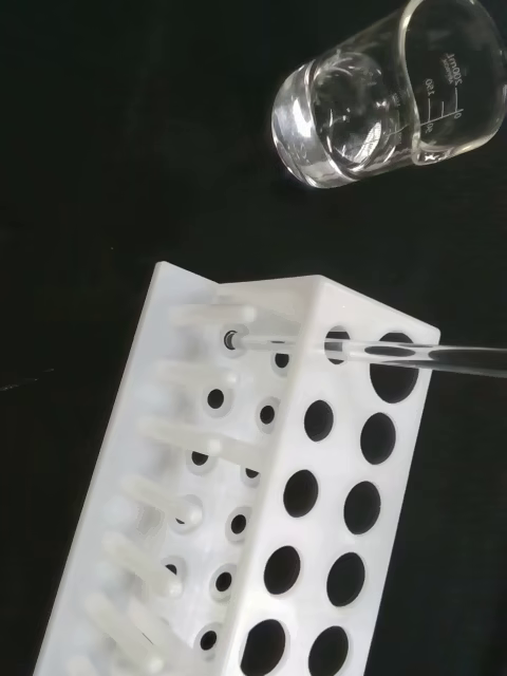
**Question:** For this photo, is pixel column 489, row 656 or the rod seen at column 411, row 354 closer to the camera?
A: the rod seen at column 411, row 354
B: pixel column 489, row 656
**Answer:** A

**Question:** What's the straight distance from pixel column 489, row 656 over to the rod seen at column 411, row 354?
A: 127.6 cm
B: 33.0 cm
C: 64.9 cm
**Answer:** B

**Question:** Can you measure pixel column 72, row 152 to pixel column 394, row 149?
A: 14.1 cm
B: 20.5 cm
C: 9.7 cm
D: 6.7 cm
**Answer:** A

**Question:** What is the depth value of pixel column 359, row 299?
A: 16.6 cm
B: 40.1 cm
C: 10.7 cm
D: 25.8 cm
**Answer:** D

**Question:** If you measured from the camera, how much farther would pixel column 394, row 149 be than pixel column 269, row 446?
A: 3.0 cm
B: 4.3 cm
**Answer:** B

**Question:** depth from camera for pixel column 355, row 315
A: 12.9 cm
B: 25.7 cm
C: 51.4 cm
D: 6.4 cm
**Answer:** B

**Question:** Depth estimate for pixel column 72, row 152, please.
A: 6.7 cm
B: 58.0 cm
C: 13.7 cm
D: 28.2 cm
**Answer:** D

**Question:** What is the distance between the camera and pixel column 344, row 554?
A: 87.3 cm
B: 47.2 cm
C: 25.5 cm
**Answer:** C

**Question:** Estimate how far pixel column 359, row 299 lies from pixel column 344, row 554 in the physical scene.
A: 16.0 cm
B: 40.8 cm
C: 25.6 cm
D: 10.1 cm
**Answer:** D

